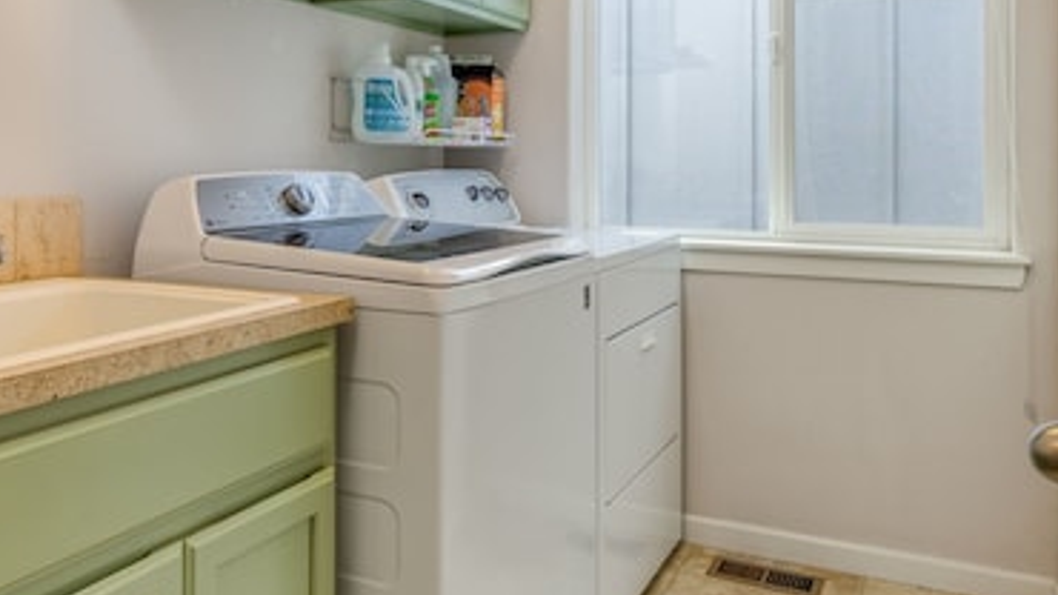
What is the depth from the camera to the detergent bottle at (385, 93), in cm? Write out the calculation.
Edges: (384, 43), (384, 144)
Actual span across the view ≈ 27.3 cm
Span in the image = 144 - 43 = 101 px
Focal length ≈ 950 px
Distance from the camera = focal length · actual span / span in the image = 950 · 27.3 / 101 = 256.8 cm
